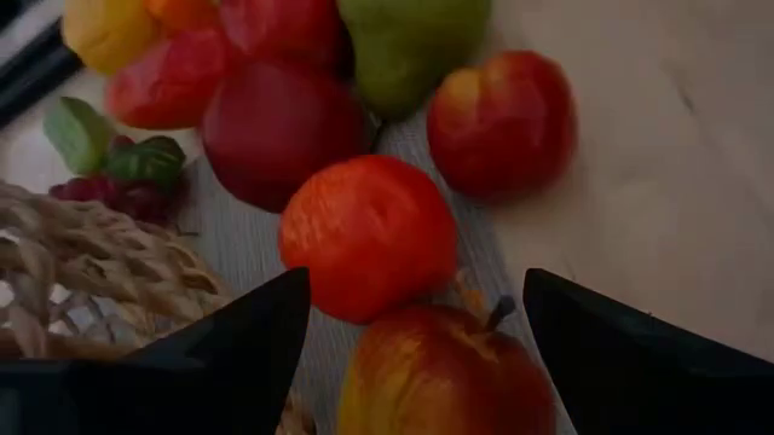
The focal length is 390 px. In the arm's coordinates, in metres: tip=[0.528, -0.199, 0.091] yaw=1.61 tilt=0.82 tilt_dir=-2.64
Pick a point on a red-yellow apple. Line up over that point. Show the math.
Red-yellow apple: pixel (446, 375)
Going straight down, the gripper lands at: (492, 320)
Offset right in the image ≈ -0.002 m
Offset up in the image ≈ -0.023 m
Image right, in the arm's axes = (cos(yaw), sin(yaw)) = (cos(1.61), sin(1.61)) = (-0.039, 0.999)
Image up, in the arm's axes = (-sin(yaw), cos(yaw)) = (-0.999, -0.039)
Move = offset right · image right + offset up · image up = -0.002 · (-0.039, 0.999) + (-0.023) · (-0.999, -0.039) = (0.023, -0.001) m
New position = tip + move = (0.528, -0.199) + (0.023, -0.001) = (0.551, -0.200) m
Length of the move = √(0.023² + (-0.001)²) = 0.023 m
Lined up to begin with (within 0.02 m)? 0.023 ≥ 0.02, so no
